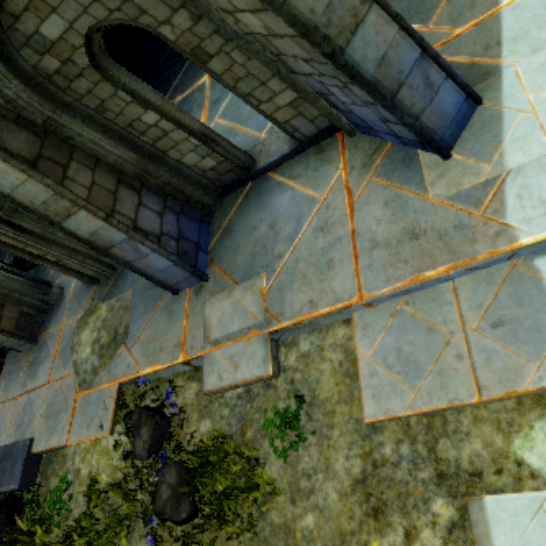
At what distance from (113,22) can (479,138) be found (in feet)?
12.6

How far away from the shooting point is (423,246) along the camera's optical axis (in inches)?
201

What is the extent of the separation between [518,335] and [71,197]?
186 inches

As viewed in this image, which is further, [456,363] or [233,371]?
[233,371]

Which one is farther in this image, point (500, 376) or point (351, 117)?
point (351, 117)

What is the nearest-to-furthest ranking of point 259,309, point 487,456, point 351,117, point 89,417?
point 487,456 → point 351,117 → point 259,309 → point 89,417

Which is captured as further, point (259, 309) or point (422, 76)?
point (259, 309)

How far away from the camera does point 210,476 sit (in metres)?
6.16

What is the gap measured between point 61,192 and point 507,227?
463 cm

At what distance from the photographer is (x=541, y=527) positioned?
13.0ft

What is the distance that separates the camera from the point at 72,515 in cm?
772

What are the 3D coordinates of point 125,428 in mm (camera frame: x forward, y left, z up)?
(7408, 1999, -2010)

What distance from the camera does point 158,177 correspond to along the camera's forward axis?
22.8ft

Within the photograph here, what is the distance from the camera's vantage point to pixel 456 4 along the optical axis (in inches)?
230

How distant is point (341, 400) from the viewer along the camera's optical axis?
215 inches

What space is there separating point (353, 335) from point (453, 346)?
1.11 m

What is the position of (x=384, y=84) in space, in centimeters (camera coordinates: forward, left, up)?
(458, -101, 172)

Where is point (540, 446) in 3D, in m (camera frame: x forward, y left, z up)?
(4.20, -1.92, -1.21)

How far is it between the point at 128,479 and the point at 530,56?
6.77 meters

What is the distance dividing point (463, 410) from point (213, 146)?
418 cm

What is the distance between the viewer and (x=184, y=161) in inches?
275

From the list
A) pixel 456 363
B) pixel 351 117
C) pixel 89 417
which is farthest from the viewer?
pixel 89 417

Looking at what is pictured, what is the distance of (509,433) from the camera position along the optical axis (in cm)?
437
